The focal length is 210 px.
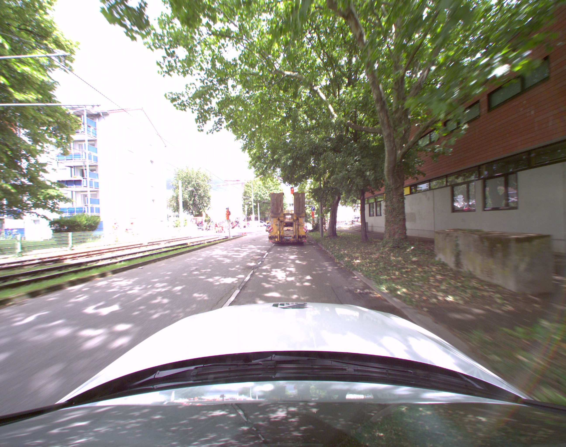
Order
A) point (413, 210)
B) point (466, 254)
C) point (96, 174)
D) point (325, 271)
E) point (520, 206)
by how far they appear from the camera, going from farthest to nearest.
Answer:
point (96, 174) → point (413, 210) → point (520, 206) → point (325, 271) → point (466, 254)

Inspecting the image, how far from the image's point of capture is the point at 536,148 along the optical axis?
8.06 meters

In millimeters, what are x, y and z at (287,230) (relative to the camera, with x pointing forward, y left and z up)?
(17141, -67, -663)

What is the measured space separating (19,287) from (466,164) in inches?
687

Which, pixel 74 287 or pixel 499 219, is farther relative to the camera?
pixel 499 219

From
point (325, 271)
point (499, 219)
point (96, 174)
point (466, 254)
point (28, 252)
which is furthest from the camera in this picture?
point (96, 174)

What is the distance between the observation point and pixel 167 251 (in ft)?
41.2

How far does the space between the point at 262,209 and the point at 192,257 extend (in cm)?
5087

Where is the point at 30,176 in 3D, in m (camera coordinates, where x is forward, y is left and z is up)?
(14.02, 16.99, 3.02)

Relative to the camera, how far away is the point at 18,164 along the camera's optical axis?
13022 millimetres

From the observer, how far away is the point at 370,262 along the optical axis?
6.50 m

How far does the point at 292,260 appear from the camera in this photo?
854cm

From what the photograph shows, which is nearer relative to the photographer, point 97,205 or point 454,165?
point 454,165

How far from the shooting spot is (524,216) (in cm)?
852

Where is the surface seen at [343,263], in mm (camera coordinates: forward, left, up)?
(7527, -2007, -1465)

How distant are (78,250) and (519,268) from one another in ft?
65.6

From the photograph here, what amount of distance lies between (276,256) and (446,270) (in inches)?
248

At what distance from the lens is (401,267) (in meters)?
5.97

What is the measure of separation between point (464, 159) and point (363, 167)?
6.50 metres

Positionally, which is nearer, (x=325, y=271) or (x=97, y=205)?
(x=325, y=271)

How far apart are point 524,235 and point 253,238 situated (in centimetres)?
1951

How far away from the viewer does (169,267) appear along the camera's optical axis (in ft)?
23.9

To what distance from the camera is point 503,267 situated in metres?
4.05
